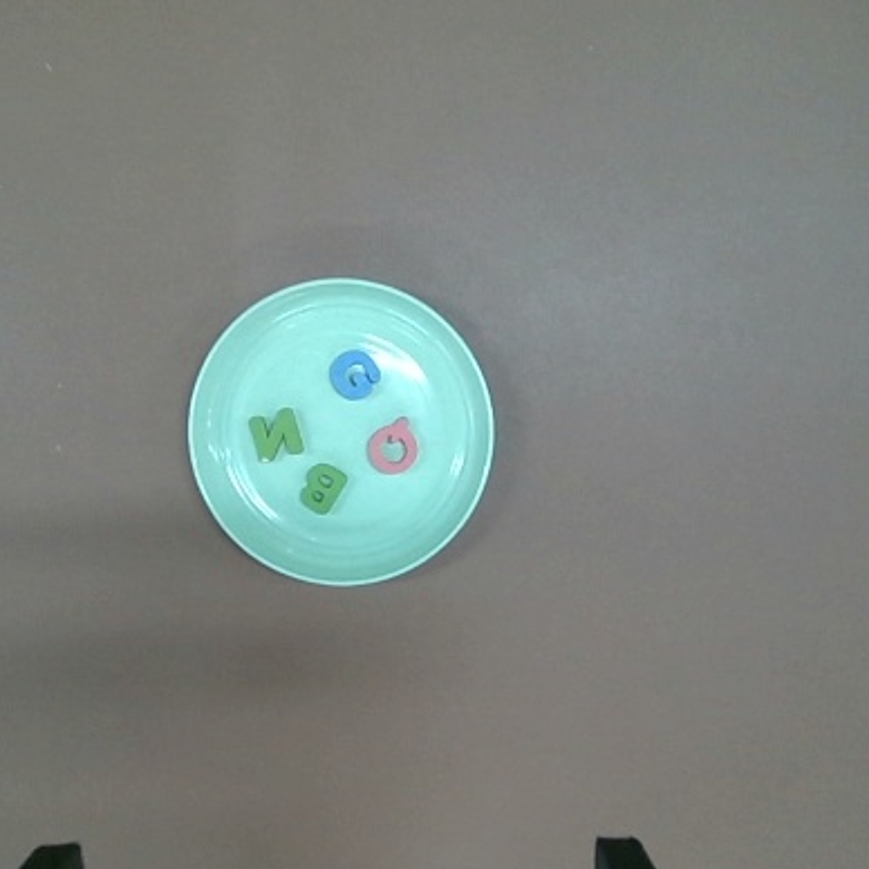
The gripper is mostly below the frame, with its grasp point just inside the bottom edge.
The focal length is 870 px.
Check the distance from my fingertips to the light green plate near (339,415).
44.3 cm.
